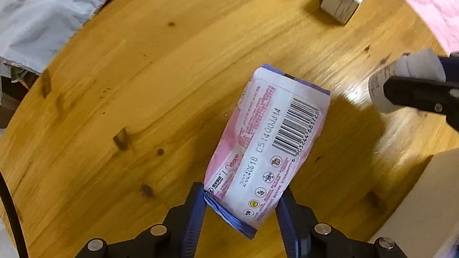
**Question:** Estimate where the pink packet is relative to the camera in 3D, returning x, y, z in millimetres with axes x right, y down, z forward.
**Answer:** (16, -3, 98)

